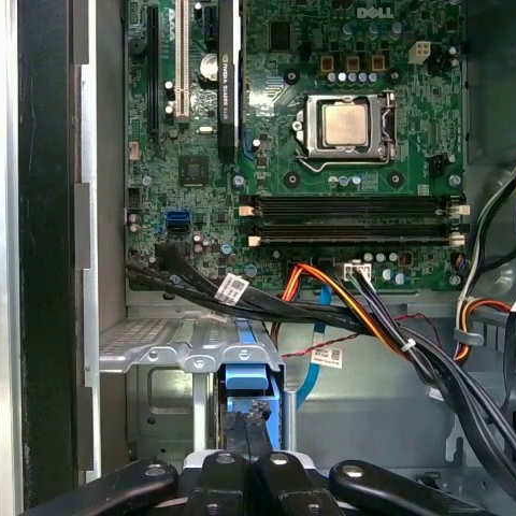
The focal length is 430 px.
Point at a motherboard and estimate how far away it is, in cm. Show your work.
Position in the image: (296, 134)
Opposite edges: (129, 145), (462, 145)
Size in pixels = 462 - 129 = 333 px
Real size ≈ 24.2 cm
Distance from the camera = focal length * real size / size in pixels = 430 * 24.2 / 333 = 31.2 cm
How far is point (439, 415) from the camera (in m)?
0.33
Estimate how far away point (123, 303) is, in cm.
30.7
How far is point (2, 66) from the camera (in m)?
0.33
